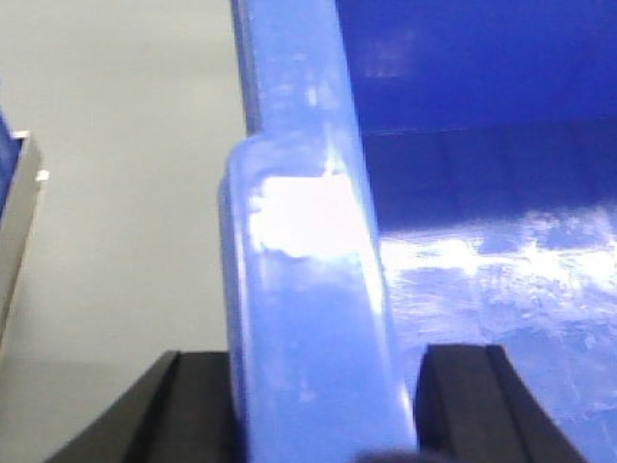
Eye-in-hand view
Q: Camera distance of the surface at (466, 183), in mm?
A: About 320 mm.
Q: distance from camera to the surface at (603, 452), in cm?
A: About 26.7 cm.
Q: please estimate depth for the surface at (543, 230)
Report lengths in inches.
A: About 12.0 in.
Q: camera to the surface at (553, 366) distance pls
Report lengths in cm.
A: About 27.1 cm.
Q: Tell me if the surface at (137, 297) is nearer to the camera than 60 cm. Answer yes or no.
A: No.
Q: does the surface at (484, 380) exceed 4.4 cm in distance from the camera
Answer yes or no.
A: Yes.
